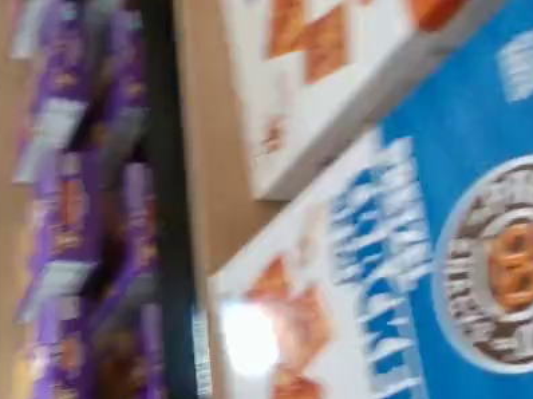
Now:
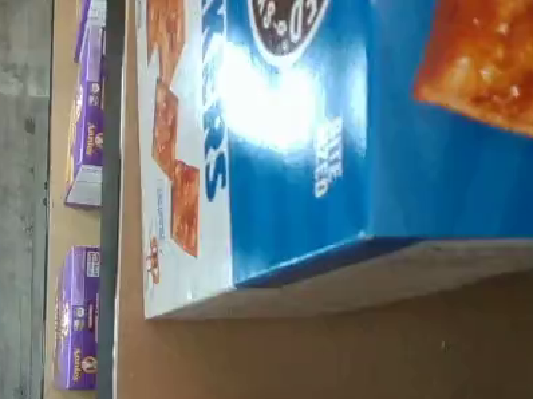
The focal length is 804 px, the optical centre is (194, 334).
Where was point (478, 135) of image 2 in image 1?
out of view
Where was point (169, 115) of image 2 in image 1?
[304, 397]
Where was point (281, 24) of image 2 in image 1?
[507, 340]
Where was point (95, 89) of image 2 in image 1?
[55, 352]
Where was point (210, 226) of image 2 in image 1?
out of view
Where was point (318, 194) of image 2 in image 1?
out of view
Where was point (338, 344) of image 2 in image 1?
out of view
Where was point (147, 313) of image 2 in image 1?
out of view
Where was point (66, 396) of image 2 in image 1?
out of view
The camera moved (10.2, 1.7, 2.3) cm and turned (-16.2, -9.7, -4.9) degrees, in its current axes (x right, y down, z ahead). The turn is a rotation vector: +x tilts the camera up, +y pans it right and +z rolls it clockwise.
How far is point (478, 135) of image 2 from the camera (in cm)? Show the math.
Match in image 1: out of view, so can't triangulate
Depth: about 12.7 cm
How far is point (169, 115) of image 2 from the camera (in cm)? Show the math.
Match in image 1: (304, 397)
Lens distortion: small
Without the rotation = (304, 397) rotated by (16.2, 9.7, 4.9) degrees = (455, 181)
Shift in x = 455 - 169 = 286 px
Pixels from centre = 455 - 194 = 261 px
Depth = (focal length * move right - pixels from centre * move ahead) / shift = (804 * 10.2 - 261 * 2.3) / 286 = (8200.8 - 600.3) / 286 = 7600.5 / 286 = 26.6 cm
